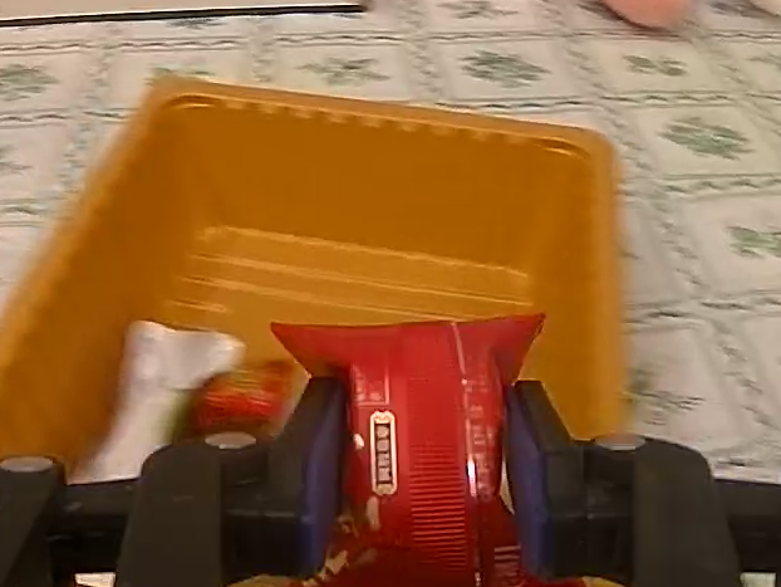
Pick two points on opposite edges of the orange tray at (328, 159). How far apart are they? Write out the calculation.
True size ≈ 23.1 cm
Edges: (14, 290), (620, 234)
Apparent size = √((620 − 14)² + (290 − 234)²) = 609 px
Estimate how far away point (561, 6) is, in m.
0.671
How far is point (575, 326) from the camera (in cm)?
34.7
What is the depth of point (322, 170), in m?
0.432
